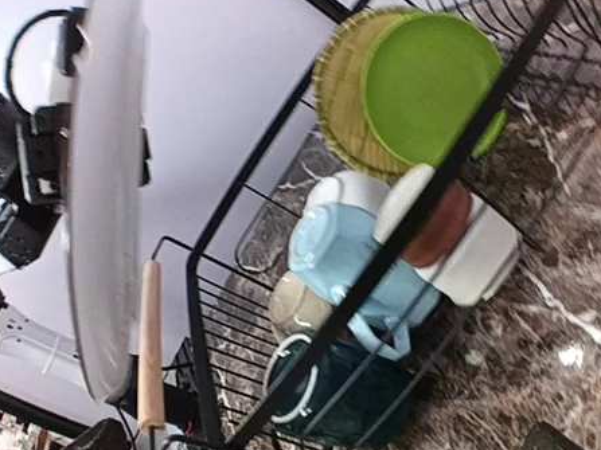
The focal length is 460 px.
distance from camera to the surface at [194, 18] (centimetres)? A rough figure will do. Return JSON. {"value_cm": 79}
how far away is the surface at [194, 18] from the surface at [496, 261]
Answer in centimetres. A rough figure will do. Return JSON. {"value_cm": 73}
how far apart the surface at [589, 104] and the surface at [160, 122]
Answer in centimetres. A rough figure will do. Return JSON. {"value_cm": 69}
I want to know how far the surface at [160, 122] is from the camera. Answer in centimetres. A rough figure will do. Return JSON. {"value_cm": 80}
What's the depth of the surface at [320, 427] in this frame (centimetres)? A rough figure will do. Return JSON. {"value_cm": 29}
